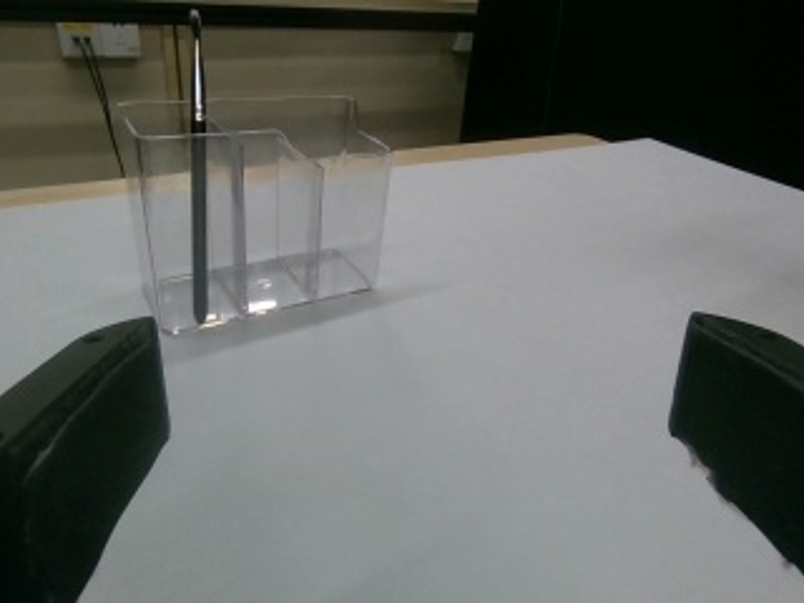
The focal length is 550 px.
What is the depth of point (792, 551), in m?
0.071
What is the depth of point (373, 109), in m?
1.744
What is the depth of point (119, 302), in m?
0.299
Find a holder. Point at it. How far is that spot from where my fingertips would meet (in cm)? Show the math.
Where the fingertips would meet: pixel (411, 337), depth: about 11.4 cm
Holder: pixel (295, 179), depth: about 26.5 cm
Forward = object depth - fingertip depth = 26.5 - 11.4 = 15.1 cm
Right of the fingertips: about -4.4 cm
Down from the fingertips: about -6.7 cm
Total distance = sqrt(forward^2 + right^2 + down^2) = sqrt(15.1^2 + (-4.4)^2 + (-6.7)^2) = 17.1 cm
